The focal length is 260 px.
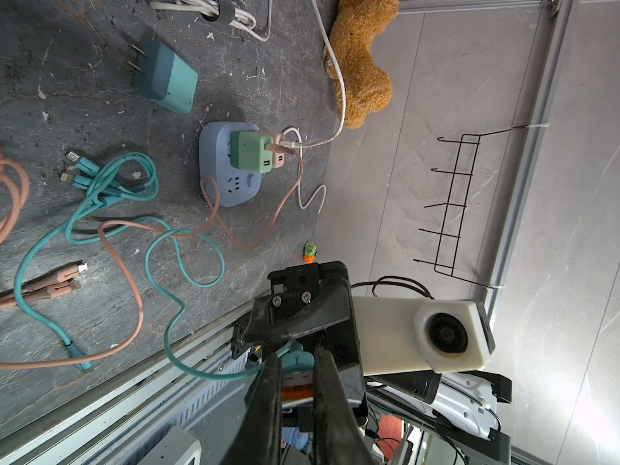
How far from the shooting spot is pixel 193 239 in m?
0.33

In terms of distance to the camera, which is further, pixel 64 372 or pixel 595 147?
pixel 595 147

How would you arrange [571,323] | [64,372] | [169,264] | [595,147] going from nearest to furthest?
[64,372] < [169,264] < [595,147] < [571,323]

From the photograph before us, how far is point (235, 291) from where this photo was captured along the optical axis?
0.44 metres

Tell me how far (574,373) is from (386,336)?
2.467 ft

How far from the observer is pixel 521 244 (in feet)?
2.12

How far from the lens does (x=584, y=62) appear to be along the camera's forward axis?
58.2 cm

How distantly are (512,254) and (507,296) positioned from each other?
0.325ft

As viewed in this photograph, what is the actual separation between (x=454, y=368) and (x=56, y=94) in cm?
30.1

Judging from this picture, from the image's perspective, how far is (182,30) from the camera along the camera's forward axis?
24.6cm

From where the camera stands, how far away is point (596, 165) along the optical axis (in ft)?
1.93

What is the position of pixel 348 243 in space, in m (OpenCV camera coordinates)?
(0.116, 0.030, 0.811)

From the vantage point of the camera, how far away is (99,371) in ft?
0.81

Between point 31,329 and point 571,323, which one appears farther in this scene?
point 571,323

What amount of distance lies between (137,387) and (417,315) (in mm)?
322

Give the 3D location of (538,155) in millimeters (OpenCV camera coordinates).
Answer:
(519, -165, 610)

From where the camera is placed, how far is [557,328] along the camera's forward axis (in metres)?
0.64
